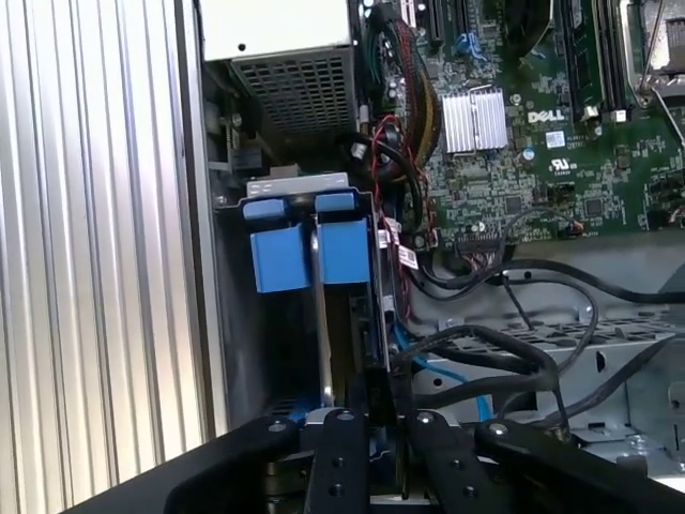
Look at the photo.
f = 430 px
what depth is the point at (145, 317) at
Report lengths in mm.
The point at (145, 317) sits about 342 millimeters away.
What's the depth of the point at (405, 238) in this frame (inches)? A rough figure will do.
I'd say 11 inches.
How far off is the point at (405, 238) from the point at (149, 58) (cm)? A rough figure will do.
I get 27 centimeters.
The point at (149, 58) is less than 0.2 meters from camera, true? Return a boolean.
False
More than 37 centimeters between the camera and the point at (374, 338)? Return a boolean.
False
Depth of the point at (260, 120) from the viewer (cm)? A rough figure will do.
The camera is 22 centimeters from the point at (260, 120).
